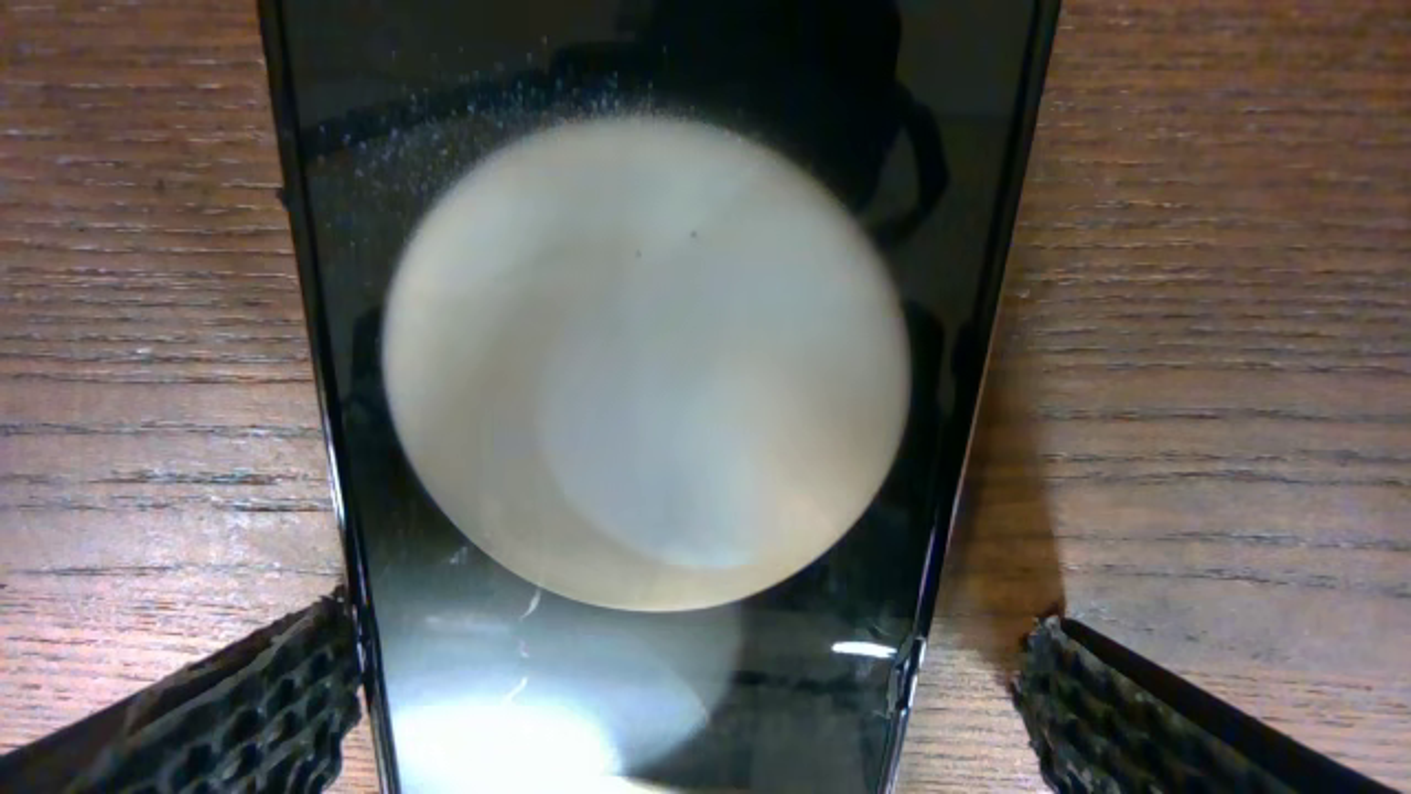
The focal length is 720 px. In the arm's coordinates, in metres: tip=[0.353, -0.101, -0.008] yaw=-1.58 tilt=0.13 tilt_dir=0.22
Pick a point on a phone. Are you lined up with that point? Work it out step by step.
Phone: at (541, 693)
Where the gripper would land: (699, 648)
Gap right in the image ≈ -0.022 m
Gap up in the image ≈ -0.009 m
Image right, in the arm's axes = (cos(yaw), sin(yaw)) = (cos(-1.58), sin(-1.58)) = (-0.009, -1.000)
Image up, in the arm's axes = (-sin(yaw), cos(yaw)) = (1.000, -0.009)
Move = gap right × image right + gap up × image up = -0.022 × (-0.009, -1.000) + (-0.009) × (1.000, -0.009) = (-0.009, 0.022) m
New position = tip + move = (0.353, -0.101) + (-0.009, 0.022) = (0.344, -0.079) m
Distance to move = √((-0.009)² + 0.022²) = 0.024 m
Lined up (within 0.02 m)? 0.024 ≥ 0.02, so no
